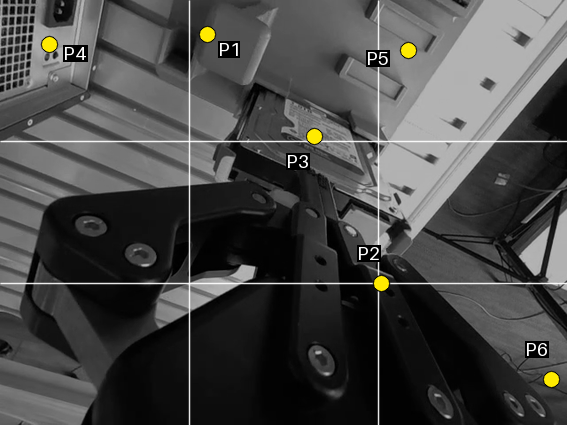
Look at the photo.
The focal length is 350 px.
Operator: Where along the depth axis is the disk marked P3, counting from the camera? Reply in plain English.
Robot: The disk marked P3 appears at a camera distance of 9 inches.
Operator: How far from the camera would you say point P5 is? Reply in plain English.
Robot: The z-distance from the camera to point P5 is 11 inches.
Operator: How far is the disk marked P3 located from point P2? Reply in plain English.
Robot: The Euclidean distance from the disk marked P3 to point P2 measures 6 inches.
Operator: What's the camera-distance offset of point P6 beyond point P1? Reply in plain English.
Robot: Relative to point P1, point P6 is further back by 65 inches.
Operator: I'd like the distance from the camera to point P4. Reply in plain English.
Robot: The camera sees point P4 at a depth of 10 inches.
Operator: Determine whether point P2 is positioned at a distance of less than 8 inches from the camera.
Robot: Yes.
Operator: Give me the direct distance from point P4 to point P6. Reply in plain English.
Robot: The actual distance between point P4 and point P6 is close to 96 inches.
